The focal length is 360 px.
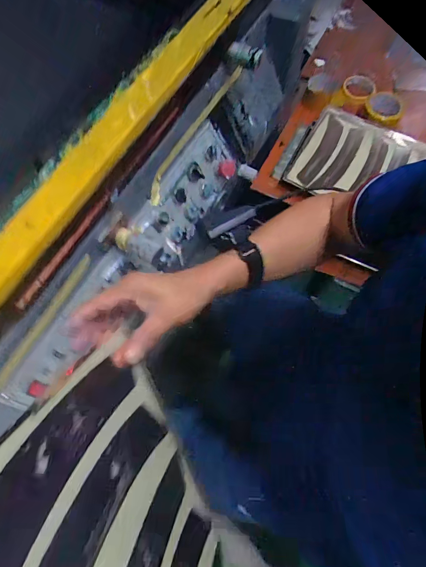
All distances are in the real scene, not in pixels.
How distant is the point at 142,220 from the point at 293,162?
467 mm

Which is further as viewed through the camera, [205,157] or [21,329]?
[205,157]

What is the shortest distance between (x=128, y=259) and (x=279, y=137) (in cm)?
54.7

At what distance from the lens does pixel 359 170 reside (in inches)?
35.08

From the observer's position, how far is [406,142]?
0.888m

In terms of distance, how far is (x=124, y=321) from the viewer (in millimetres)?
347

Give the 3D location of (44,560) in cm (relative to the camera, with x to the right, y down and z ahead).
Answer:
(-8.7, 14.3, 18.5)

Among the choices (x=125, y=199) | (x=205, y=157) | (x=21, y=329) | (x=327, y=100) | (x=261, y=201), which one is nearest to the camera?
(x=21, y=329)

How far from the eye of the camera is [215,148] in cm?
71.4

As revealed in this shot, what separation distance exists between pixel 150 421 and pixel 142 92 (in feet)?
1.261

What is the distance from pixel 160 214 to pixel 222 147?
0.687 ft

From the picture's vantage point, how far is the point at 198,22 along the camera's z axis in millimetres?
485

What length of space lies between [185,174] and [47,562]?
2.005 ft

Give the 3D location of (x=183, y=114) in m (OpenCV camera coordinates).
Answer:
(-0.052, -0.299, 0.630)

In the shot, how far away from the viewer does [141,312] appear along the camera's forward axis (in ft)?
1.163

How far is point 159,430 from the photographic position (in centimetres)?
33.9

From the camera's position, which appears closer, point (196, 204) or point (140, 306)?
point (140, 306)

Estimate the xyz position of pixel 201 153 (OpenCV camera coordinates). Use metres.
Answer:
(-0.022, -0.251, 0.691)

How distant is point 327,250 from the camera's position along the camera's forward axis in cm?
44.9

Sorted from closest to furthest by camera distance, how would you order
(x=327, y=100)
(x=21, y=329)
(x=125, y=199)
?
(x=21, y=329), (x=125, y=199), (x=327, y=100)

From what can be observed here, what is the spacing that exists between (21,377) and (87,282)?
0.566ft

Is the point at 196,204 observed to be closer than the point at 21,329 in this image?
No

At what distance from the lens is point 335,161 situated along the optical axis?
89.1 cm
